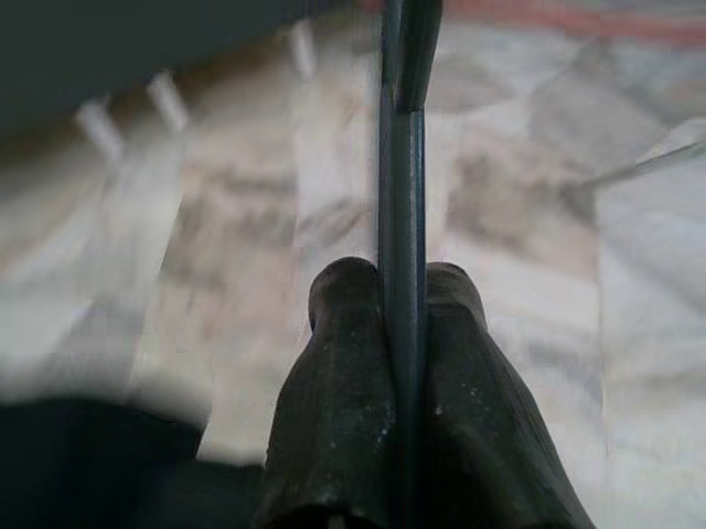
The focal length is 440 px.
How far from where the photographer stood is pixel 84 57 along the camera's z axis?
879 millimetres

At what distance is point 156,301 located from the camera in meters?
0.922

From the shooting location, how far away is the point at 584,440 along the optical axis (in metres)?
0.703

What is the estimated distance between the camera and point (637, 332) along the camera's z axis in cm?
79.1

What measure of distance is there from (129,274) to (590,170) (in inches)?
41.67

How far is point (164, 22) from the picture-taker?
2.918ft

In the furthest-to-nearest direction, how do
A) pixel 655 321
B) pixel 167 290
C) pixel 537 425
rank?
pixel 167 290, pixel 655 321, pixel 537 425

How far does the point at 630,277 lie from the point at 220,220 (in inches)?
34.60

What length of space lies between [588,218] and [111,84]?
1.060 meters

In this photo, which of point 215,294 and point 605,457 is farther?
point 215,294

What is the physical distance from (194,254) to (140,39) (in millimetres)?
458

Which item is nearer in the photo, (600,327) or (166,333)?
(600,327)

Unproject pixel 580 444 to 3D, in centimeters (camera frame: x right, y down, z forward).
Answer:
(36.7, 29.1, 70.1)

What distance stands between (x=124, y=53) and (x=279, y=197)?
0.436 m

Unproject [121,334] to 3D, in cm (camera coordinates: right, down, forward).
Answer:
(-47.2, 14.2, 88.7)

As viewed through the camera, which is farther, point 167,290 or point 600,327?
point 167,290

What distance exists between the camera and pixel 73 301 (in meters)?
0.937

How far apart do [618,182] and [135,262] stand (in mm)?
1084

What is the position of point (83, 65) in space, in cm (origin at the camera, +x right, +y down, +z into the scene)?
(-55.3, -40.9, 88.8)

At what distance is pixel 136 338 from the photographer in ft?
2.886

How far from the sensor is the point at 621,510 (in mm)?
643

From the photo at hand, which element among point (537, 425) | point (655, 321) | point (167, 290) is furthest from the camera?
point (167, 290)

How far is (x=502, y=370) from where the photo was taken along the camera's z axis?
64mm
